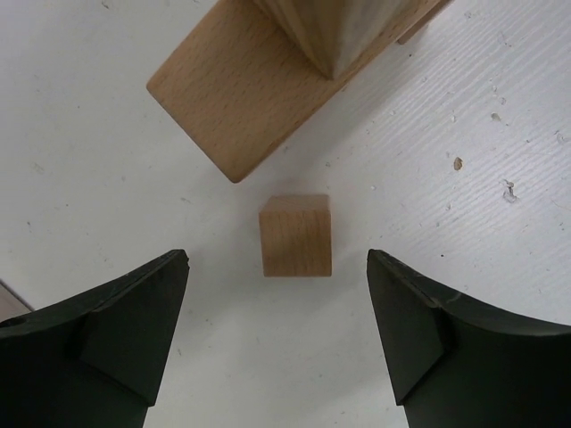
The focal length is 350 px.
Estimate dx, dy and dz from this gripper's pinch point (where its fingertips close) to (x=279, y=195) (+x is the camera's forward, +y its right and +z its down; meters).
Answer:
(0.021, 0.002, -0.028)

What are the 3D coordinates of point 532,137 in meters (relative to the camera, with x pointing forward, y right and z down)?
(0.150, 0.106, -0.035)

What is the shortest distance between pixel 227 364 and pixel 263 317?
39mm

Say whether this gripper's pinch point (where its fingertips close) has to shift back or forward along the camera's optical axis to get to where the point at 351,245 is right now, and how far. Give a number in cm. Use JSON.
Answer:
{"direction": "forward", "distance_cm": 2.4}

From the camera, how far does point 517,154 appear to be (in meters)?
0.15

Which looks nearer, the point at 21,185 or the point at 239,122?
the point at 239,122

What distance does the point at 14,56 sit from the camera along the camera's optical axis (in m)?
0.17

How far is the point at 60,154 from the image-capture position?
0.18 m

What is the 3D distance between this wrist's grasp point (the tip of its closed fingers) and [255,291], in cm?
4.5

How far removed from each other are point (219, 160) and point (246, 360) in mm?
155

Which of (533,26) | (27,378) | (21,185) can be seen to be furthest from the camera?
(21,185)

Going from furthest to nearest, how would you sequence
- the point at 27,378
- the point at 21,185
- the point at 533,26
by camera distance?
the point at 21,185
the point at 533,26
the point at 27,378

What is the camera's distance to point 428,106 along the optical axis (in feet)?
0.50

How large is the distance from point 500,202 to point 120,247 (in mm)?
192

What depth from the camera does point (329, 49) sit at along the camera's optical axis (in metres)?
0.06

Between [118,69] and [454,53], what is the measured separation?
150mm

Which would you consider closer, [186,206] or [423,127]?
[423,127]

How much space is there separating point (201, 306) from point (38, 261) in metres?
0.10

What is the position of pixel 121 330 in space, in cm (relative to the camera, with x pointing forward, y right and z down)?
(9.3, -4.5, 3.0)

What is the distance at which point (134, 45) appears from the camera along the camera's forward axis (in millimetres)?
158

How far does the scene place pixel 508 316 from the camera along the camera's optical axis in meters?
0.08

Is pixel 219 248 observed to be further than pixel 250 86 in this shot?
Yes

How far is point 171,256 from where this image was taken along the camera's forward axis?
5.30 inches

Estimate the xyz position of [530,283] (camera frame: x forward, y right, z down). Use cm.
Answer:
(16.9, 11.9, 3.2)

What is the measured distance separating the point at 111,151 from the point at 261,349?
132 millimetres

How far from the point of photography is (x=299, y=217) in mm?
142

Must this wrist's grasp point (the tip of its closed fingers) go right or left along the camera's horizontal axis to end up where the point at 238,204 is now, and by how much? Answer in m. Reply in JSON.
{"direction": "left", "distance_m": 0.019}
